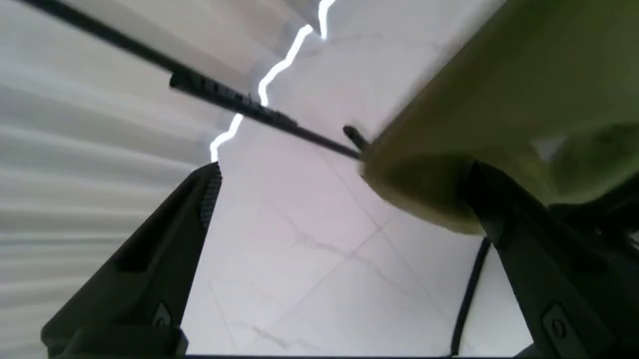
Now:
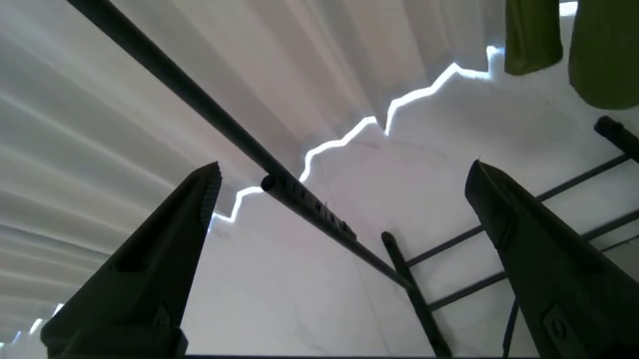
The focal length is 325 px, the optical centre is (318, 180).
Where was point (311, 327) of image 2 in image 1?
[309, 232]
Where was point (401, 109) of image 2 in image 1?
[332, 7]
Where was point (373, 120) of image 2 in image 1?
[309, 28]
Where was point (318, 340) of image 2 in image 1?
[318, 240]
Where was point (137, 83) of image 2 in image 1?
[62, 62]
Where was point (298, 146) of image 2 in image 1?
[247, 80]
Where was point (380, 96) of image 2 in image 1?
[305, 0]
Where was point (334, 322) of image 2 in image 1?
[327, 220]
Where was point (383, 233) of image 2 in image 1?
[345, 127]
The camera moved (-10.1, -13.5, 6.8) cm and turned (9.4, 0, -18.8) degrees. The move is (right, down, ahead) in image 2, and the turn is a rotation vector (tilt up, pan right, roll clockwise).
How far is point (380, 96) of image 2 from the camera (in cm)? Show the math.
Same point in image 1: (305, 0)
Lens distortion: small
With the camera's turn undone = (305, 0) rotated by (-9.4, 0, 18.8) degrees = (352, 68)
Shift in x = 352 - 380 = -28 px
Pixels from centre = 352 - 318 = 34 px
Depth = (focal length * move right - pixels from centre * move ahead) / shift = (325 * (-10.1) - 34 * 6.8) / (-28) = (-3282.5 - 231.2) / (-28) = -3513.7 / (-28) = 125.5 cm
